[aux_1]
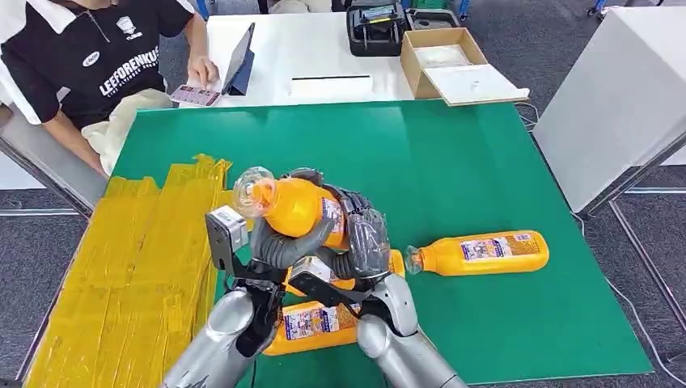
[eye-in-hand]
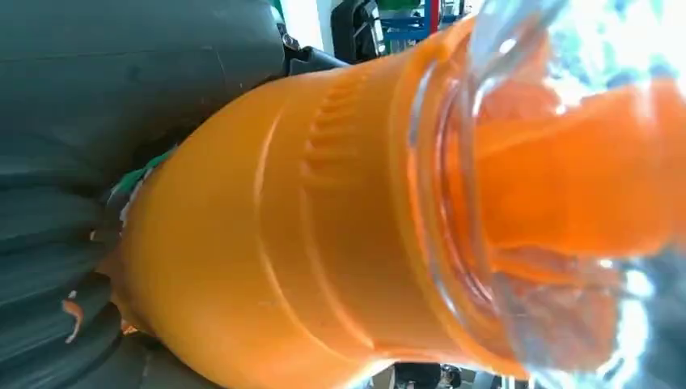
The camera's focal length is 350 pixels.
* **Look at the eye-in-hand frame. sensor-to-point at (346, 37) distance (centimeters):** 89.2
